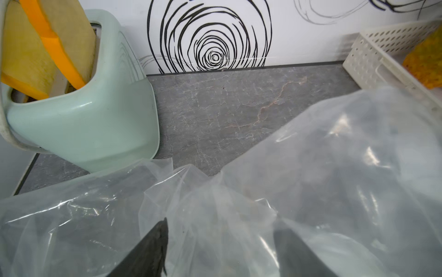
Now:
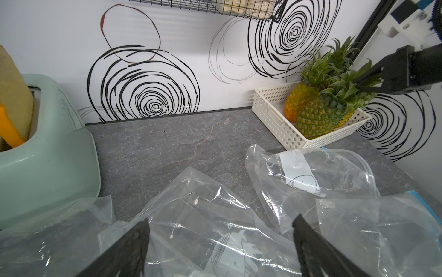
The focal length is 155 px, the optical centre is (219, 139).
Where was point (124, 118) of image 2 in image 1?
[182, 70]
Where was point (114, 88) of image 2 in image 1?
[173, 32]
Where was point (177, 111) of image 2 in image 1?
[238, 65]
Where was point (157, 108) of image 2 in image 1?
[216, 59]
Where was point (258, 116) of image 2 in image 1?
[353, 76]
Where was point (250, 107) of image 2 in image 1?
[340, 62]
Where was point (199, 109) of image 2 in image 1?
[266, 63]
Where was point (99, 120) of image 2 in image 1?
[158, 71]
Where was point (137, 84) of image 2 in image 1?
[197, 26]
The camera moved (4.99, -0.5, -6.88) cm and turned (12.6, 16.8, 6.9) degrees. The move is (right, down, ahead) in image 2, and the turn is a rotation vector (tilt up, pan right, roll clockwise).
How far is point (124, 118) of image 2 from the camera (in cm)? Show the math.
Match in image 1: (182, 70)
Lens distortion: small
Corrected for the turn = (182, 70) rotated by (-12.6, -16.8, -6.9) degrees = (127, 110)
Shift in y = 110 - 118 = -8 px, too small to triangulate
Estimated depth ≈ 49.8 cm
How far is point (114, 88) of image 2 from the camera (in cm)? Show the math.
Match in image 1: (173, 32)
Lens distortion: small, but non-square pixels can throw off triangulation
Estimated depth ≈ 43.2 cm
